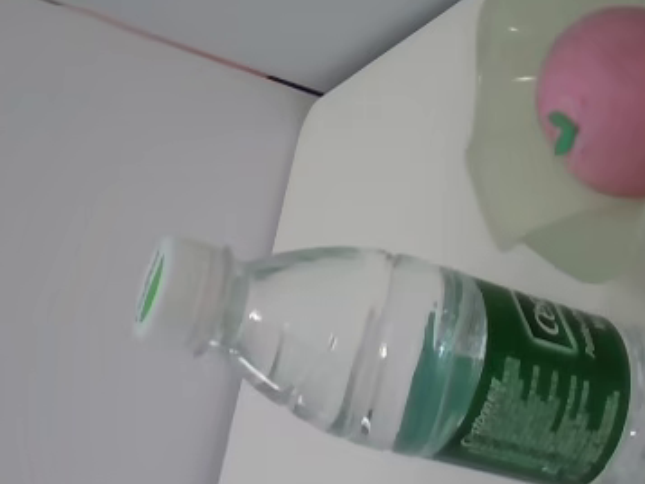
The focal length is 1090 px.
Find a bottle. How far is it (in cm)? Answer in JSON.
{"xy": [409, 356], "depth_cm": 32.0}
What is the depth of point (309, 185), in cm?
79.7
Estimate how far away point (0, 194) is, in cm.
75.7
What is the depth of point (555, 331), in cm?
33.9
